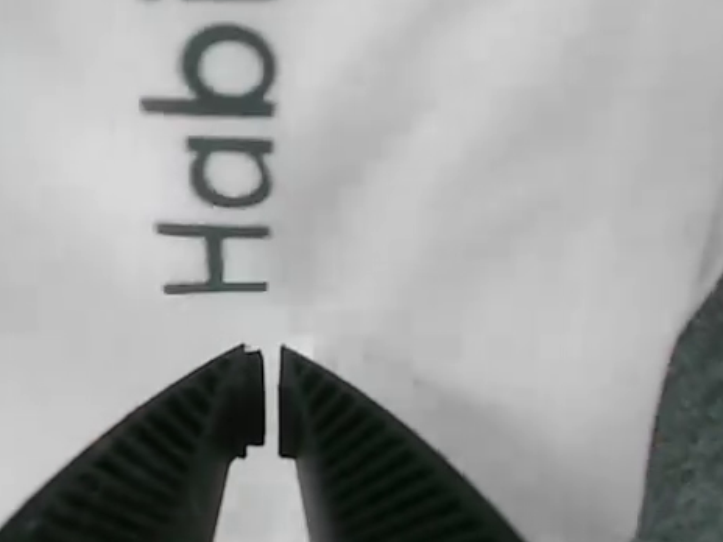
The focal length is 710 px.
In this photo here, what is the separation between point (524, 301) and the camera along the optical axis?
17.7 centimetres

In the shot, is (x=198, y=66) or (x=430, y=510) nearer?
(x=430, y=510)

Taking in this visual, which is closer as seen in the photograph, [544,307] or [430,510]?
[430,510]

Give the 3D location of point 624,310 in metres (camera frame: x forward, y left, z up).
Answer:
(0.179, -0.064, -0.010)

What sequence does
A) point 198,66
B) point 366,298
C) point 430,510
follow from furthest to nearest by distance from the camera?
point 366,298 → point 198,66 → point 430,510

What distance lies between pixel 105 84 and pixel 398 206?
7.1 cm

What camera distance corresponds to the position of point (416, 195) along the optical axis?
6.48 inches

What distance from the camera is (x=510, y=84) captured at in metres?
0.157

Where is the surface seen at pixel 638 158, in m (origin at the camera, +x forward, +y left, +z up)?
(0.166, -0.062, 0.025)

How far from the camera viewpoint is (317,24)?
0.151m

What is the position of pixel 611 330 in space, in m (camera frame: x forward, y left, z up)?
(0.181, -0.061, -0.015)

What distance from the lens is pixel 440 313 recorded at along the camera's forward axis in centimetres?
17.6

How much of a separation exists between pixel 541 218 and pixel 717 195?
40mm

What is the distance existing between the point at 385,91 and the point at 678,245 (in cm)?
7.9

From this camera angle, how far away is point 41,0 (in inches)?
5.74

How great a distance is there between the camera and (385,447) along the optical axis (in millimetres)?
105

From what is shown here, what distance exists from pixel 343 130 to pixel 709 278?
3.75 inches

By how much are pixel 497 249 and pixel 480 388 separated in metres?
0.037

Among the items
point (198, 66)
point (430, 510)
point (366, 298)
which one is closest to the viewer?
point (430, 510)

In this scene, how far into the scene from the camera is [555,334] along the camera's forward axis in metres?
0.180

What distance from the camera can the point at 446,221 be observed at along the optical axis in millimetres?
167

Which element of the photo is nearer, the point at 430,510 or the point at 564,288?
the point at 430,510

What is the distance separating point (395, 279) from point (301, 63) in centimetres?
5.5
